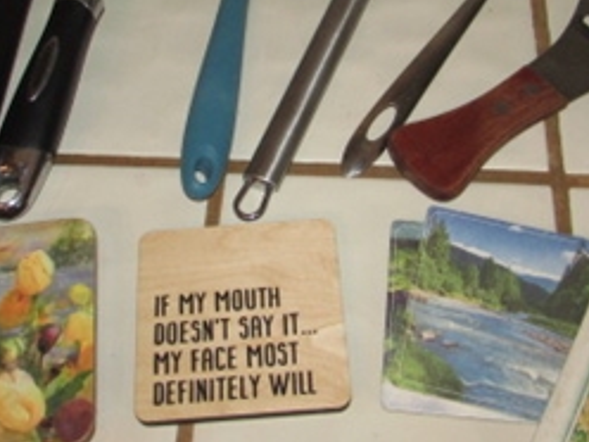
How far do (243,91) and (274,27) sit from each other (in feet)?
0.17

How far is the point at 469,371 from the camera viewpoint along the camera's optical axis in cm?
46

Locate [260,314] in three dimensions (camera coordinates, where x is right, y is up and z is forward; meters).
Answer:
(-0.02, -0.05, 0.47)

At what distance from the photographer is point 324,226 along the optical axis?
0.48m

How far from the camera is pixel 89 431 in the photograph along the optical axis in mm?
443

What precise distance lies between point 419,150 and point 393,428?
0.46 feet

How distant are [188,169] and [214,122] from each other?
0.03 m

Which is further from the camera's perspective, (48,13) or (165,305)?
(48,13)

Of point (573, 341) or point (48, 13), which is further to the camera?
point (48, 13)

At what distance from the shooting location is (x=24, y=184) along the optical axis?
483mm

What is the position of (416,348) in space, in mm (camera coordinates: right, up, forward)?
(59, -61, 463)

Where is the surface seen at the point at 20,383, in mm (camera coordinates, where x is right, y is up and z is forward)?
(-130, -76, 450)

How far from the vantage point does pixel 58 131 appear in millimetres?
496

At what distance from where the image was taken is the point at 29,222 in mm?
494

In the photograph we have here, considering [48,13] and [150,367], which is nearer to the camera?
[150,367]

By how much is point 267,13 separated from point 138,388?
241 mm

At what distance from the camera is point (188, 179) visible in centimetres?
50

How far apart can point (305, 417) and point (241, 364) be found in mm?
39

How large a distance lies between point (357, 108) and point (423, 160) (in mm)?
61

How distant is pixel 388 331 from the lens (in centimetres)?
47

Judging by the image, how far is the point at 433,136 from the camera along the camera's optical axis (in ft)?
1.63
